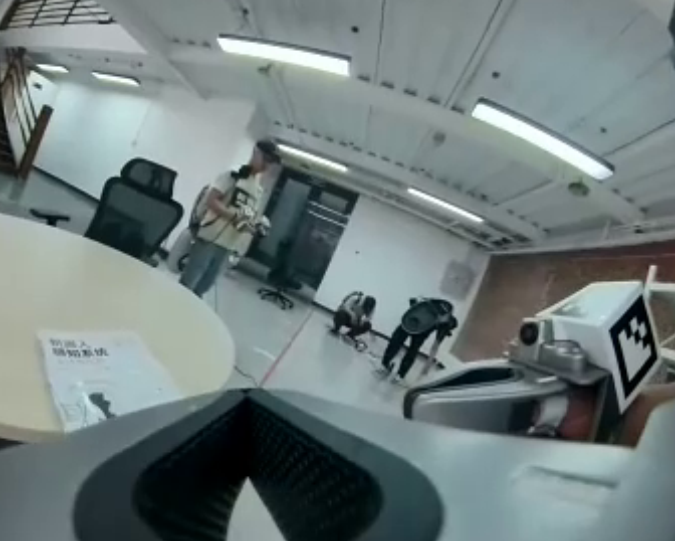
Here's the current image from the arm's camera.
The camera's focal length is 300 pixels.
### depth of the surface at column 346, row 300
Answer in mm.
~4996 millimeters

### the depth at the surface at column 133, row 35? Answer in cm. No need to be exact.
~237 centimeters

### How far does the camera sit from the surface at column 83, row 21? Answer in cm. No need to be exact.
~295 centimeters

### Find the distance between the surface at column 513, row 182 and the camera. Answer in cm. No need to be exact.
~385 centimeters

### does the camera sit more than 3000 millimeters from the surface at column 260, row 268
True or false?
True

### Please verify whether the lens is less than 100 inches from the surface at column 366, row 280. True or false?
False

